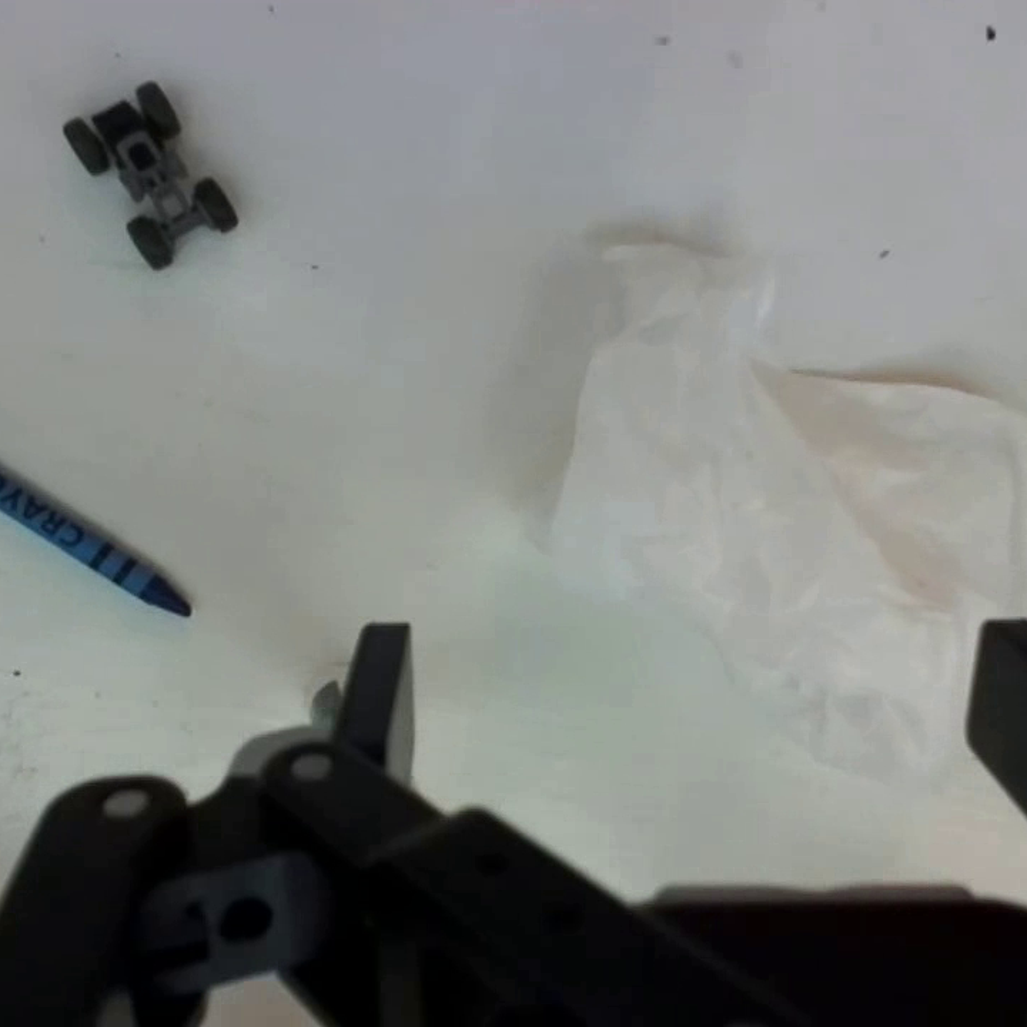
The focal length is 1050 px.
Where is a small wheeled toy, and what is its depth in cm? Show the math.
Pixel: (151, 176)
Endpoints: (109, 106), (187, 235)
Size in the image = √((187 - 109)² + (235 - 106)²) = 151 px
Actual size ≈ 3.5 cm
Depth = focal length × actual size / size in the image = 1050 × 3.5 / 151 = 24.3 cm
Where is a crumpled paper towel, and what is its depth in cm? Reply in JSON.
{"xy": [679, 472], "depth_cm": 25.9}
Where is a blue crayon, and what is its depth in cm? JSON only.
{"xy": [26, 505], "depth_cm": 25.5}
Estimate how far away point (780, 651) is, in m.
0.261
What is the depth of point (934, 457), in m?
0.321
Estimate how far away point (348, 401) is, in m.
0.278
